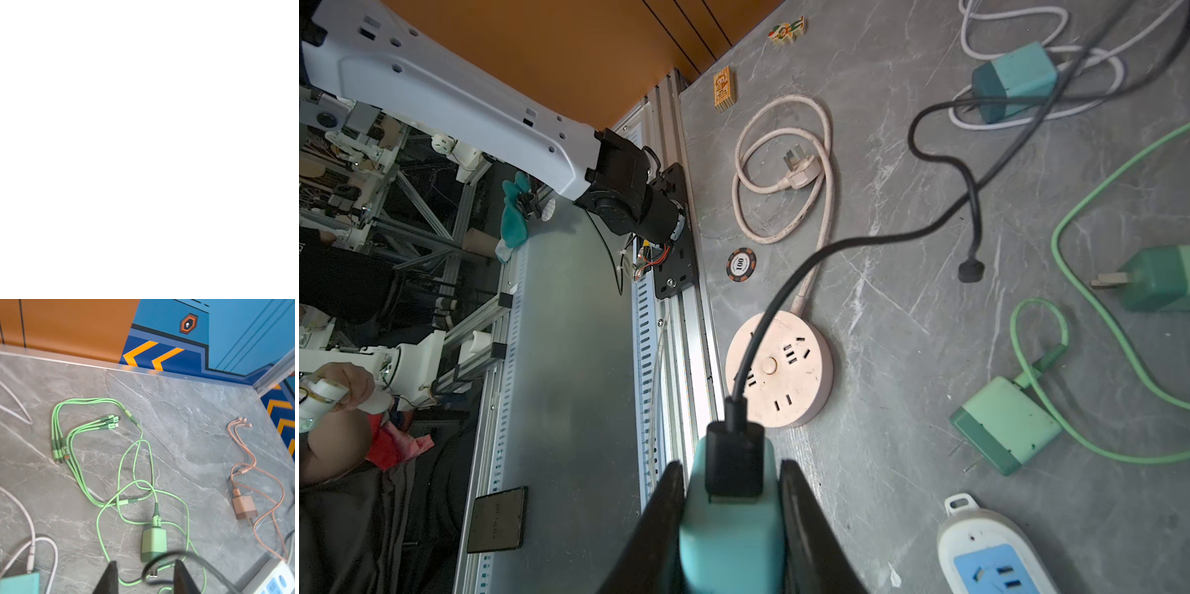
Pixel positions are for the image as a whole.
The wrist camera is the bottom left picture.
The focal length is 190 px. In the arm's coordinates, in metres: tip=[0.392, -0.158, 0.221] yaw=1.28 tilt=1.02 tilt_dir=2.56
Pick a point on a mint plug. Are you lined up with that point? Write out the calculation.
Mint plug: pixel (152, 542)
Going straight down, the gripper lands at: (83, 571)
Gap right in the image ≈ 0.087 m
Gap up in the image ≈ 0.034 m
Image right, in the arm's axes = (cos(yaw), sin(yaw)) = (cos(1.28), sin(1.28)) = (0.287, 0.958)
Image up, in the arm's axes = (-sin(yaw), cos(yaw)) = (-0.958, 0.287)
Move = gap right × image right + gap up × image up = 0.087 × (0.287, 0.958) + 0.034 × (-0.958, 0.287) = (-0.008, 0.093) m
Target = tip + move = (0.392, -0.158) + (-0.008, 0.093) = (0.384, -0.065) m
Length of the move = √((-0.008)² + 0.093²) = 0.093 m
Lined up (within 0.02 m)? 0.093 ≥ 0.02, so no
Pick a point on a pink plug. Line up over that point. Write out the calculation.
Pink plug: pixel (245, 505)
Going straight down, the gripper lands at: (83, 571)
Gap right in the image ≈ 0.318 m
Gap up in the image ≈ 0.116 m
Image right, in the arm's axes = (cos(yaw), sin(yaw)) = (cos(1.28), sin(1.28)) = (0.287, 0.958)
Image up, in the arm's axes = (-sin(yaw), cos(yaw)) = (-0.958, 0.287)
Move = gap right × image right + gap up × image up = 0.318 × (0.287, 0.958) + 0.116 × (-0.958, 0.287) = (-0.020, 0.338) m
Target = tip + move = (0.392, -0.158) + (-0.020, 0.338) = (0.372, 0.180) m
Length of the move = √((-0.020)² + 0.338²) = 0.339 m
Lined up to begin with (within 0.02 m)? 0.339 ≥ 0.02, so no
